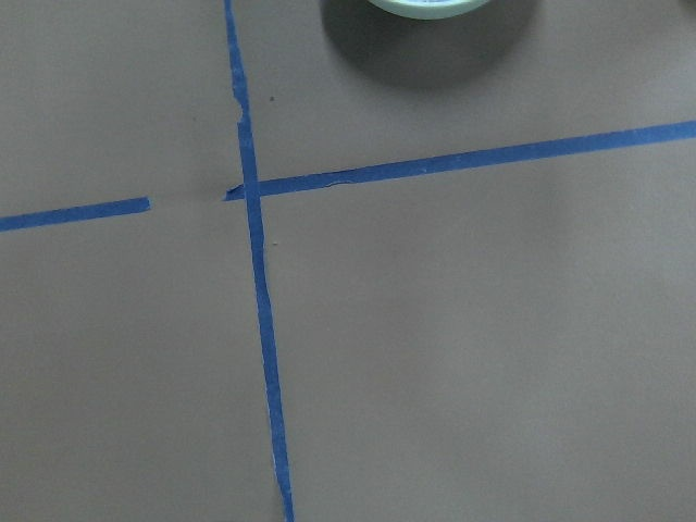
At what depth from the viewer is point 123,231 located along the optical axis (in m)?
0.345

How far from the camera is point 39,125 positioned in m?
0.350

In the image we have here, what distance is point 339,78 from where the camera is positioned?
0.325m

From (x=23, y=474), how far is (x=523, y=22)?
0.458m

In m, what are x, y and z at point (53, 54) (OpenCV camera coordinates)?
(-0.205, -0.142, 0.347)

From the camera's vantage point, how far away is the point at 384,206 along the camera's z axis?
1.061ft

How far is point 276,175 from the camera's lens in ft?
1.086

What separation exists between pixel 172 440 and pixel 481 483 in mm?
207

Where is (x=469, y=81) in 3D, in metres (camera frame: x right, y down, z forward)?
(0.075, -0.112, 0.315)

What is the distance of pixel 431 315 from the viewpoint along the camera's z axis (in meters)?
0.322

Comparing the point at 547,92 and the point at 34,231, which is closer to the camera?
the point at 547,92

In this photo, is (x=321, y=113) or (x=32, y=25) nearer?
(x=321, y=113)

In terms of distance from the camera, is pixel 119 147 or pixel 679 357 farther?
pixel 119 147

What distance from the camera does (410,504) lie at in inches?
12.84

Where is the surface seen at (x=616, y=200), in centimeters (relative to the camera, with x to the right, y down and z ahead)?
(16.3, -3.6, 30.7)

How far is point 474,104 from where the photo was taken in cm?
31.5

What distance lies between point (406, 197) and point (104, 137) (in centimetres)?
21.0

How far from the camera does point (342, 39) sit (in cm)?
32.4

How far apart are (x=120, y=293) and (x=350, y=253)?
162mm

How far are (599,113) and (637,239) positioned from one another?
80 mm

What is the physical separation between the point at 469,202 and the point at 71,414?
0.309m
